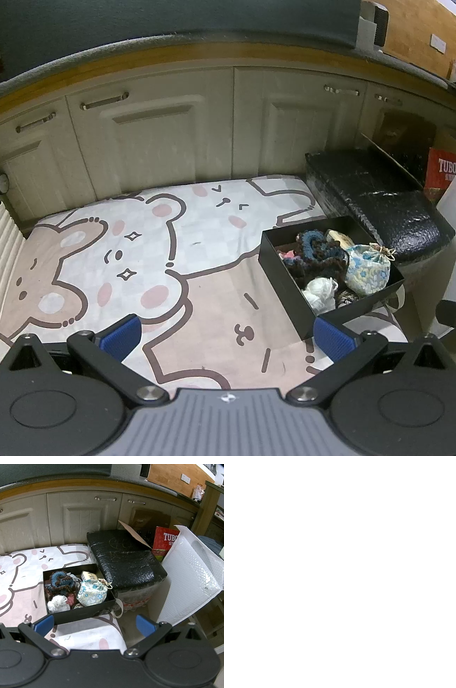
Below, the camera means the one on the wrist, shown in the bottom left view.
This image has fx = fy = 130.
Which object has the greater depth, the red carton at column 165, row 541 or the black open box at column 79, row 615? red carton
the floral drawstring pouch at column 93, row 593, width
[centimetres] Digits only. 8.3
